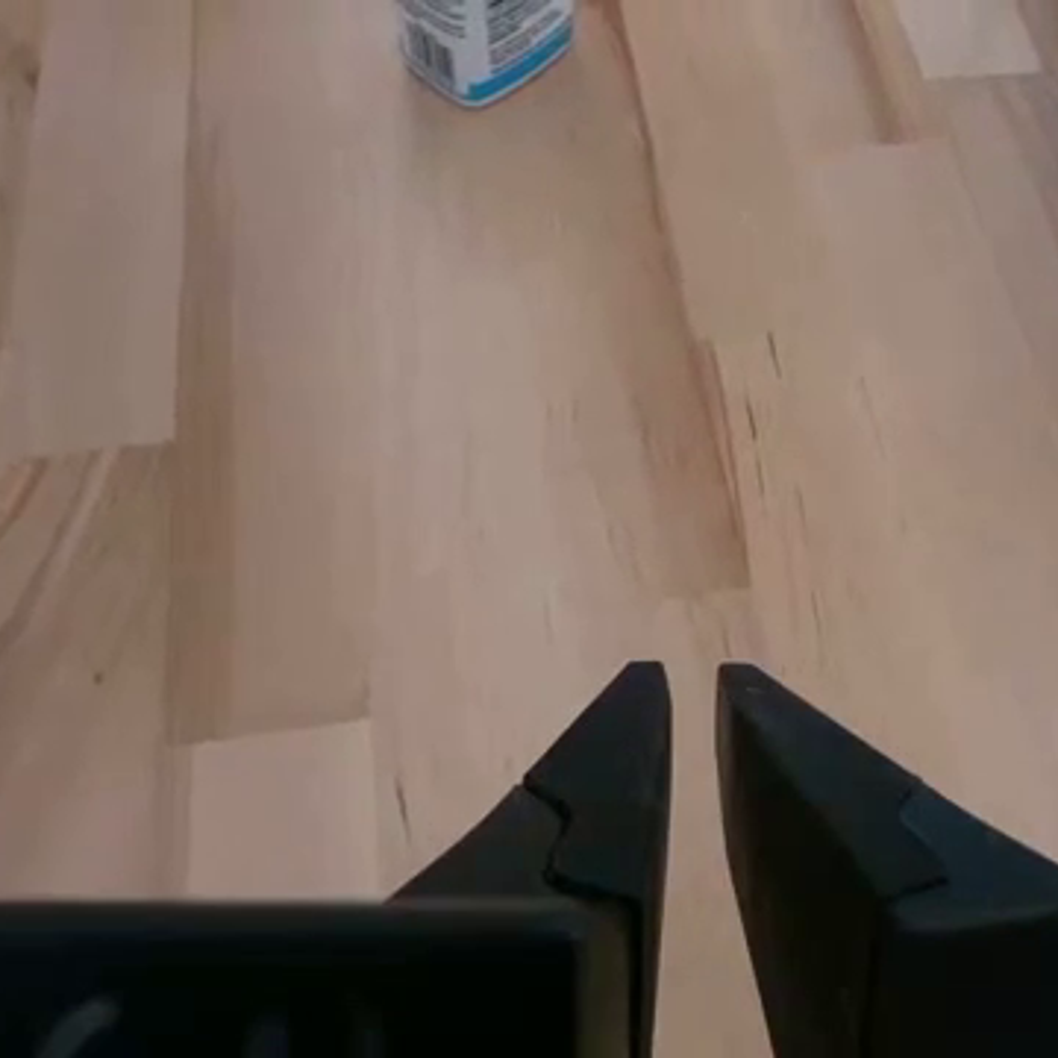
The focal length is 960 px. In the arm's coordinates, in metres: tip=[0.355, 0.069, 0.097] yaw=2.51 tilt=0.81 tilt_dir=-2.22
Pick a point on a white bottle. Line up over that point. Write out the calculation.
White bottle: at (483, 45)
Spot straight below the gripper: (652, 843)
Error right in the image ≈ -0.047 m
Error up in the image ≈ 0.218 m
Image right, in the arm's axes = (cos(yaw), sin(yaw)) = (cos(2.51), sin(2.51)) = (-0.807, 0.590)
Image up, in the arm's axes = (-sin(yaw), cos(yaw)) = (-0.590, -0.807)
Move = error right × image right + error up × image up = -0.047 × (-0.807, 0.590) + 0.218 × (-0.590, -0.807) = (-0.091, -0.204) m
Goal = tip + move = (0.355, 0.069) + (-0.091, -0.204) = (0.264, -0.135) m
Length of the move = √((-0.091)² + (-0.204)²) = 0.223 m
Already lined up (within 0.02 m)? 0.223 ≥ 0.02, so no
